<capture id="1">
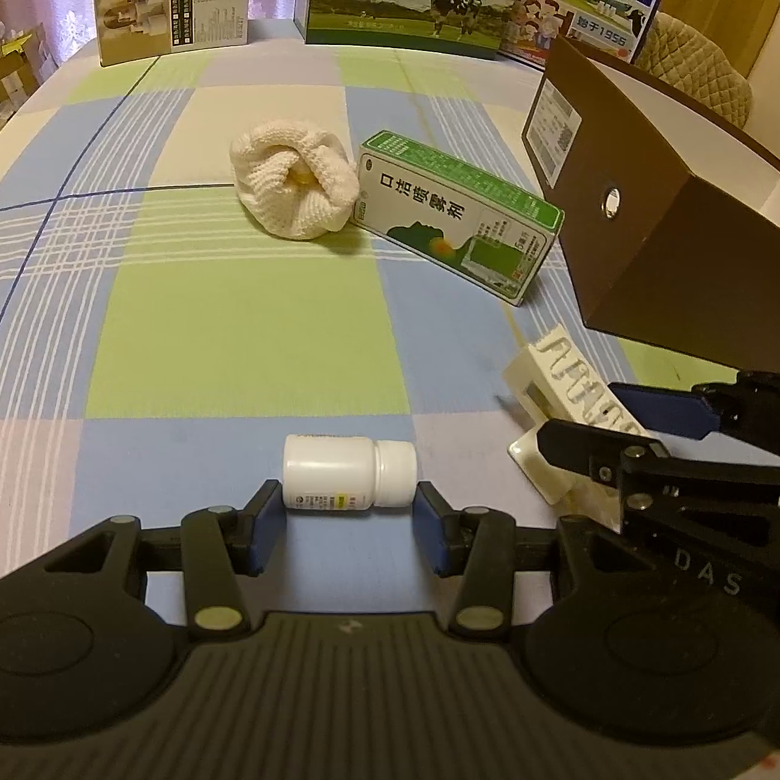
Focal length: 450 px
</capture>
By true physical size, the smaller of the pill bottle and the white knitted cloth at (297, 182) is the pill bottle.
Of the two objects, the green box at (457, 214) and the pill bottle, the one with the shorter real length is the pill bottle.
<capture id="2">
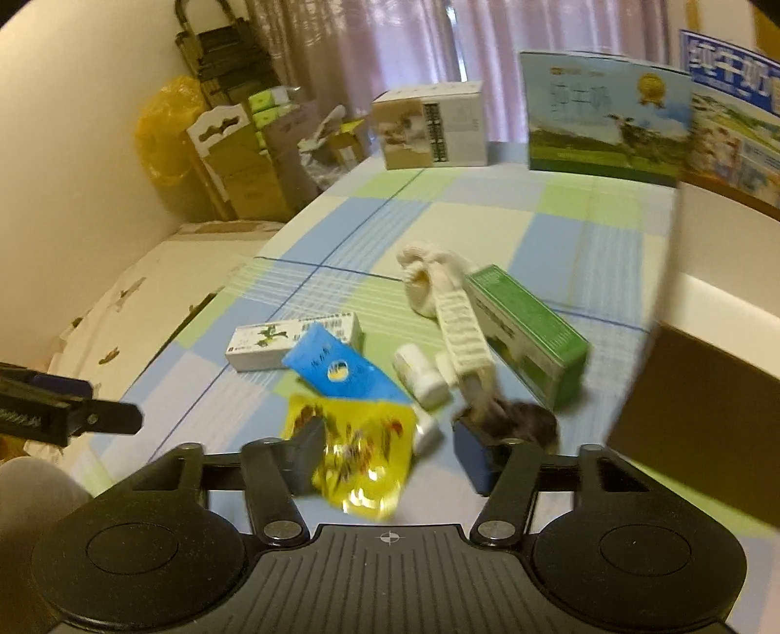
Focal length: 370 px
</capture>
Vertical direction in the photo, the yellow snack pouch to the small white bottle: up.
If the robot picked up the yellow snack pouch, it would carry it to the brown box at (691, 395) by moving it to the right in the frame.
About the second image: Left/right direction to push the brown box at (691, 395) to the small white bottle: left.
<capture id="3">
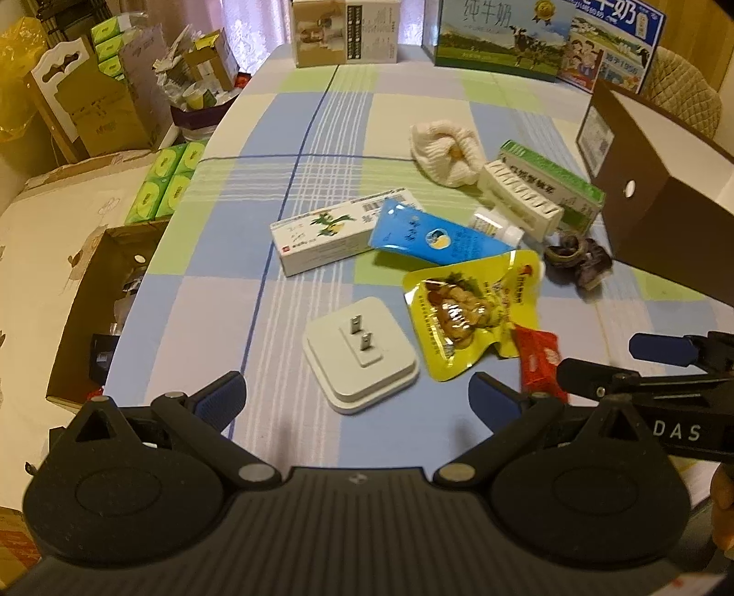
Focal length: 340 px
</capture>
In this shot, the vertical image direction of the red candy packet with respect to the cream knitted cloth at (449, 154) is down.
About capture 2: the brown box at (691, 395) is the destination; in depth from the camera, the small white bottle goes closer
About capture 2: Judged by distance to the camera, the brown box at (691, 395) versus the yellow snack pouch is closer.
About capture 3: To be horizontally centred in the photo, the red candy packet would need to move left.
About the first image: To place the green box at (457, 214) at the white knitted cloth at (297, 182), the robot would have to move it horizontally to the left in the image.
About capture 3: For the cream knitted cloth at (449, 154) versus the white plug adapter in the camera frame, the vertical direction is up.
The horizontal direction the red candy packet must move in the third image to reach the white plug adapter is left.
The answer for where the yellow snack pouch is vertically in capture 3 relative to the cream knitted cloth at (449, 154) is down.
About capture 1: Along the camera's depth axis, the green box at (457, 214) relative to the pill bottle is farther.
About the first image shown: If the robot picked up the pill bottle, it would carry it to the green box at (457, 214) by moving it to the right in the frame.
